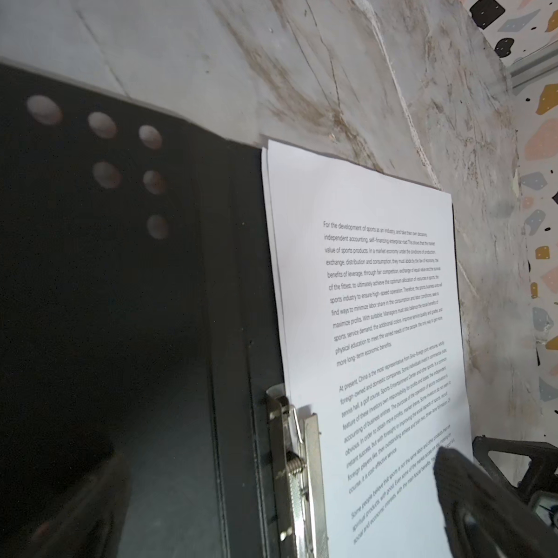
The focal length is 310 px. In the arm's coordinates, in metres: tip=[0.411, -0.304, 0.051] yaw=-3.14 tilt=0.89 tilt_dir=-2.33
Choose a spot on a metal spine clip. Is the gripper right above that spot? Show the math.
Metal spine clip: pixel (294, 435)
Where the gripper would land: (218, 445)
Offset right in the image ≈ 0.041 m
Offset up in the image ≈ -0.004 m
Image right, in the arm's axes = (cos(yaw), sin(yaw)) = (cos(-3.14), sin(-3.14)) = (-1.000, -0.002)
Image up, in the arm's axes = (-sin(yaw), cos(yaw)) = (0.002, -1.000)
Move = offset right × image right + offset up × image up = 0.041 × (-1.000, -0.002) + (-0.004) × (0.002, -1.000) = (-0.041, 0.004) m
Goal = tip + move = (0.411, -0.304) + (-0.041, 0.004) = (0.370, -0.300) m
Distance to move = √((-0.041)² + 0.004²) = 0.041 m
Lined up (within 0.02 m)? 0.041 ≥ 0.02, so no
